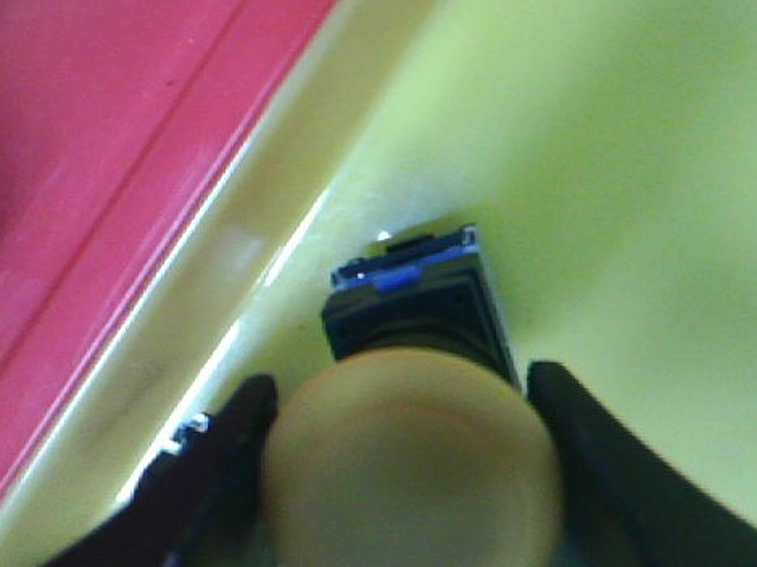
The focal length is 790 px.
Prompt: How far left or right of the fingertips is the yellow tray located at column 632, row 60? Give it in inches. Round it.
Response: right: 2 in

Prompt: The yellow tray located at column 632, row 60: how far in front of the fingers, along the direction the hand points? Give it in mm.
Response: 76 mm

